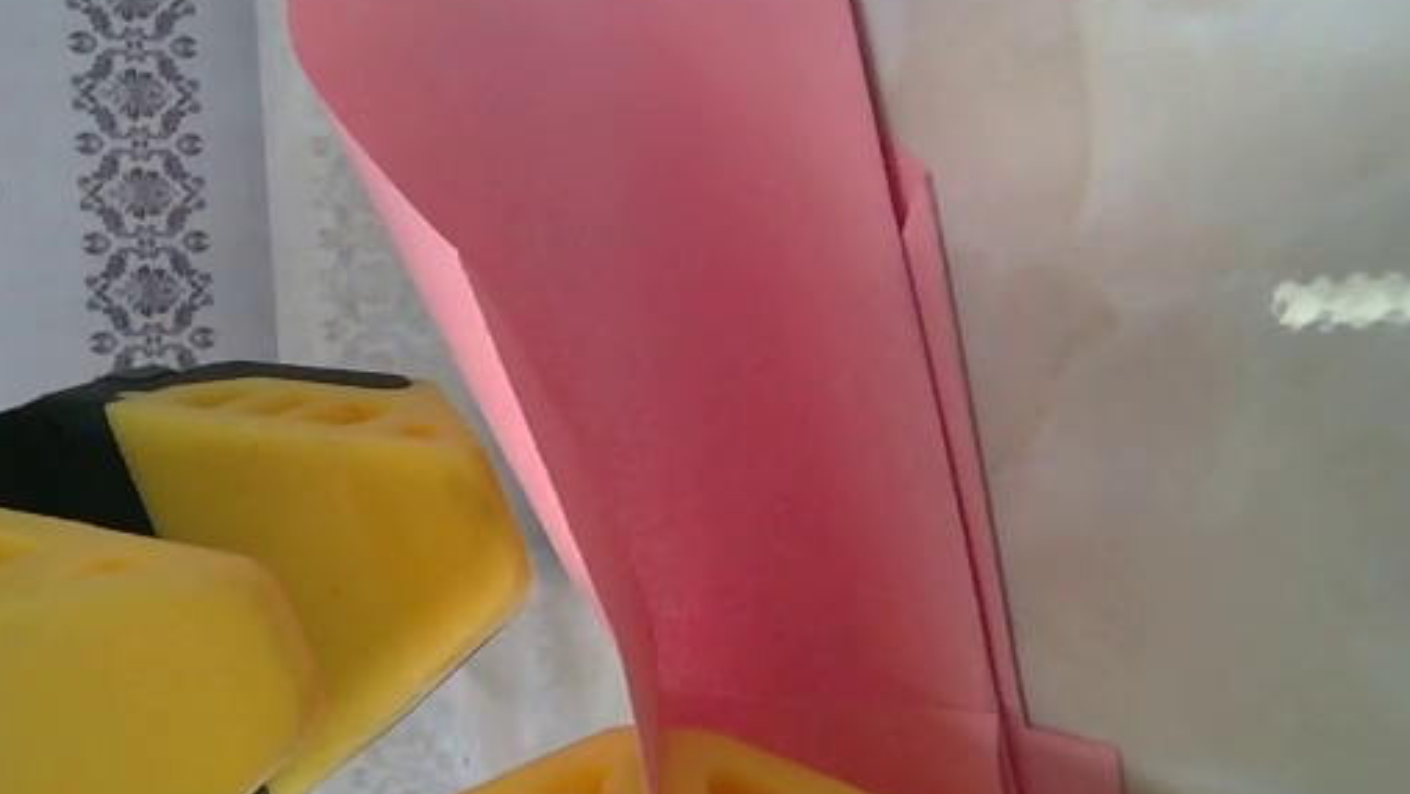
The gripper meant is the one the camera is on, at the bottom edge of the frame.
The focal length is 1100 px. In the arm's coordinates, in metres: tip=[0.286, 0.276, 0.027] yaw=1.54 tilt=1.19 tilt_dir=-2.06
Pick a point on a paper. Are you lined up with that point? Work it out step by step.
Paper: pixel (673, 254)
Where the gripper would land if it went straight down: (666, 782)
Gap right in the picture ≈ -0.019 m
Gap up in the picture ≈ 0.046 m
Picture right, in the arm's axes = (cos(yaw), sin(yaw)) = (cos(1.54), sin(1.54)) = (0.031, 1.000)
Picture up, in the arm's axes = (-sin(yaw), cos(yaw)) = (-1.000, 0.031)
Move = gap right × picture right + gap up × picture up = -0.019 × (0.031, 1.000) + 0.046 × (-1.000, 0.031) = (-0.047, -0.018) m
Goal = tip + move = (0.286, 0.276) + (-0.047, -0.018) = (0.239, 0.258) m
Length of the move = √((-0.047)² + (-0.018)²) = 0.050 m
Lined up (within 0.02 m)? 0.050 ≥ 0.02, so no
